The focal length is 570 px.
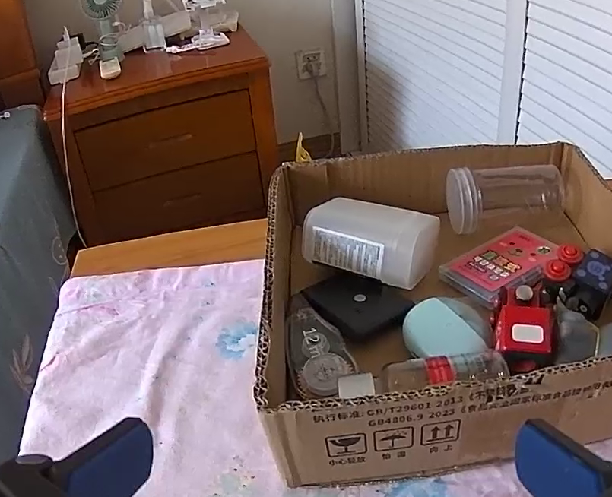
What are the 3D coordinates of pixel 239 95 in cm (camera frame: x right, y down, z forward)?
(-13.9, -31.6, 113.5)

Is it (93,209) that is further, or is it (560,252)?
(93,209)

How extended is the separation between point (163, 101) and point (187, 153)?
0.430 feet

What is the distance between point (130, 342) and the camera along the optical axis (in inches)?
15.92

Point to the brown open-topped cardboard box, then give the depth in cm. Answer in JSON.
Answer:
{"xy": [493, 426], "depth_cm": 26.7}

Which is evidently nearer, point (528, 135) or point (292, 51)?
point (528, 135)

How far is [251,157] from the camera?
123.1 cm

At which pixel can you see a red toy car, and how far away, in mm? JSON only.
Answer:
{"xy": [525, 331], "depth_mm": 291}

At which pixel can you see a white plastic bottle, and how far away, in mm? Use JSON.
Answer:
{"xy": [369, 240], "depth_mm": 376}

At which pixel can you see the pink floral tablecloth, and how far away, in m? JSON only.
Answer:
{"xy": [159, 335], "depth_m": 0.407}

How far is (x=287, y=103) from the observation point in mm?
1601

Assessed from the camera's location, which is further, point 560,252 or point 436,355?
point 560,252

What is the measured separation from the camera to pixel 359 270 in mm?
385

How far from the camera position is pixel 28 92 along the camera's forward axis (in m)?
1.13

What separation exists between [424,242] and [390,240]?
0.076 ft

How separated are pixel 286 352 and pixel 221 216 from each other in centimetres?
97.8

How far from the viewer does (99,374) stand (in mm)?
381

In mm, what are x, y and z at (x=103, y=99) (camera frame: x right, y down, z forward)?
(-400, -297, 1047)

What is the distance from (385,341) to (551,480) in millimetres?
247

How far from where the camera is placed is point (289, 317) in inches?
14.59

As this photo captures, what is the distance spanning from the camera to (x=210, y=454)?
1.056 feet

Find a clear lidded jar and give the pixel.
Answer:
[506,189]
